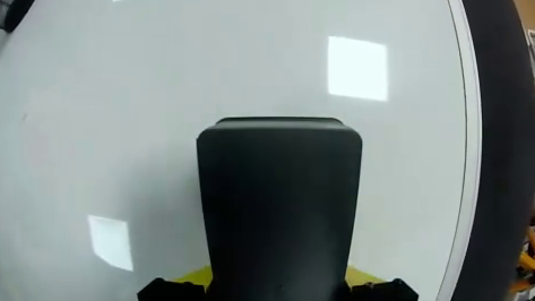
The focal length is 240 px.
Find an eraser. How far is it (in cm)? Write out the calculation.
Position in the image: (279, 246)
Edges: (207, 238), (351, 238)
Apparent size = 351 − 207 = 144 px
True size ≈ 4.9 cm
Depth = focal length × true size / apparent size = 240 × 4.9 / 144 = 8.2 cm
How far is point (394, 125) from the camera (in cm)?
11.2
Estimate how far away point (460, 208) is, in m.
0.12
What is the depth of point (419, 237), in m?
0.12
